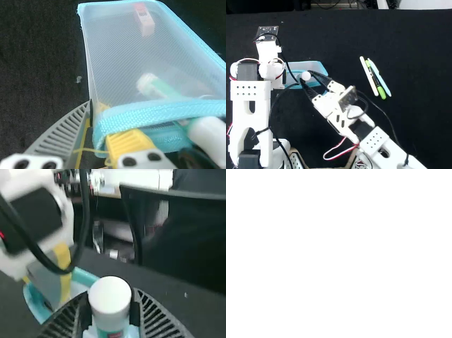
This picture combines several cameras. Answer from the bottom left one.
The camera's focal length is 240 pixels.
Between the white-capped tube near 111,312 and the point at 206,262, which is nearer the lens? The white-capped tube near 111,312
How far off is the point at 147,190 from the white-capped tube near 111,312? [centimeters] 64.2 centimeters
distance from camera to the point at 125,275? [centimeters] 51.4 centimeters
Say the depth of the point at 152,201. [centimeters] 72.5 centimeters
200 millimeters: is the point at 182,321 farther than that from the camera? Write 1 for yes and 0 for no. 1
